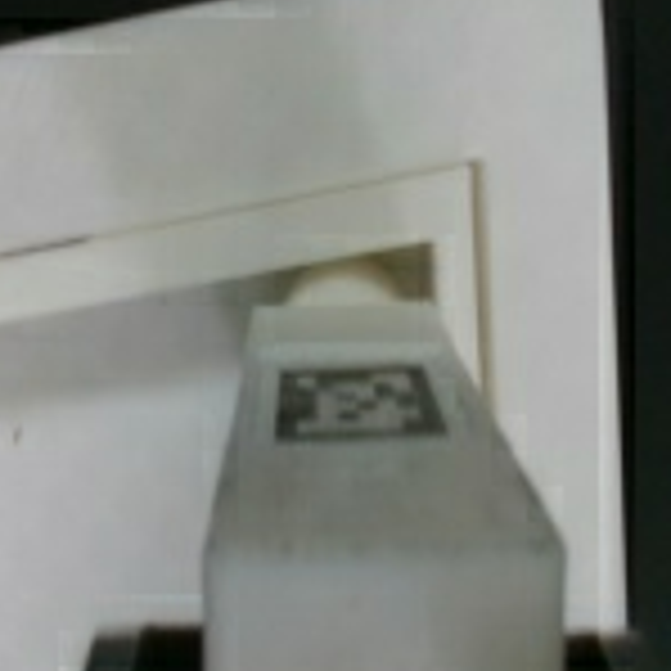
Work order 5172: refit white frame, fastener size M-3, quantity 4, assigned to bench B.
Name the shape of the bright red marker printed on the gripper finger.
It's black and white, and four-sided.
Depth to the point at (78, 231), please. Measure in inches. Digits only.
4.8
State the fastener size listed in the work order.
The fastener size listed is M-3.
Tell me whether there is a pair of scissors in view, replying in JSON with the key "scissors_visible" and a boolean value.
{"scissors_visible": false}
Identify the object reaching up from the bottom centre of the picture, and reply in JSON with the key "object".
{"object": "gripper finger"}
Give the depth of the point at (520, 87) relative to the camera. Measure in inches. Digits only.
4.6
